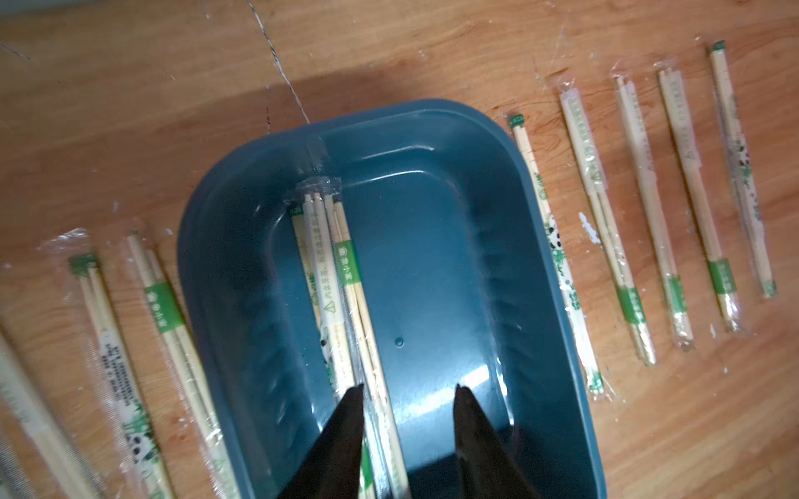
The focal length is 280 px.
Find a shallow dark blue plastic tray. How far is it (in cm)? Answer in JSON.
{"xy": [464, 300], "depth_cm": 19.7}
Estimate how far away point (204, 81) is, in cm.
17.6
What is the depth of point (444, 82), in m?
0.20
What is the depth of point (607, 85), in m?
0.21
